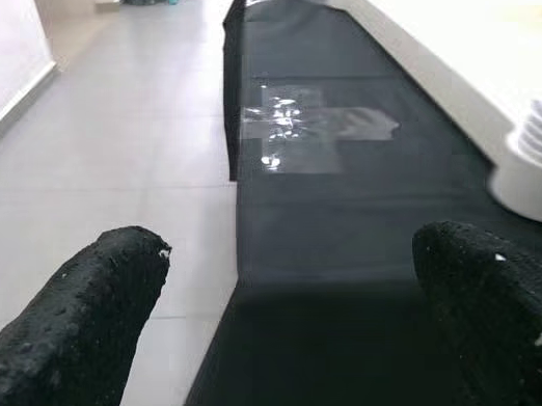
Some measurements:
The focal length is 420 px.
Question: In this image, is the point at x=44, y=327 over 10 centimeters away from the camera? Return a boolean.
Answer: false

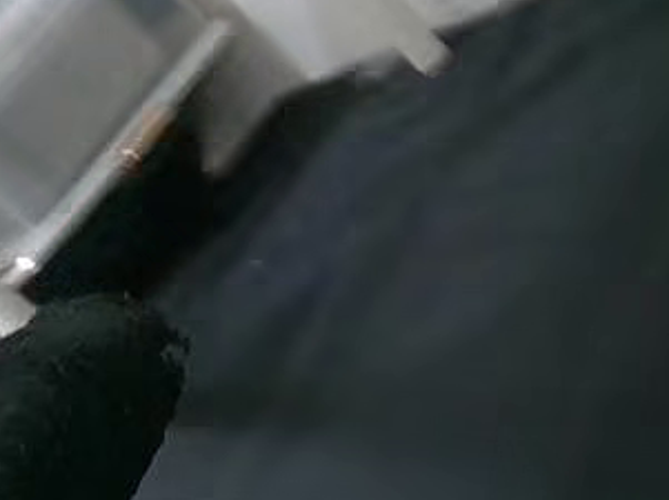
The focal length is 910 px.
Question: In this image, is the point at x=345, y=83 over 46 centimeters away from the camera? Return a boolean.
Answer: true

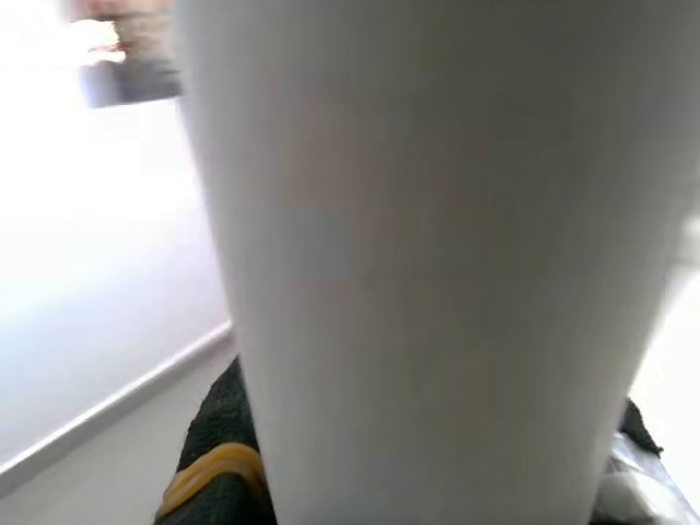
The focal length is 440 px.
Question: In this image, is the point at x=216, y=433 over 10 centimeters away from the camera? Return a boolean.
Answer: false

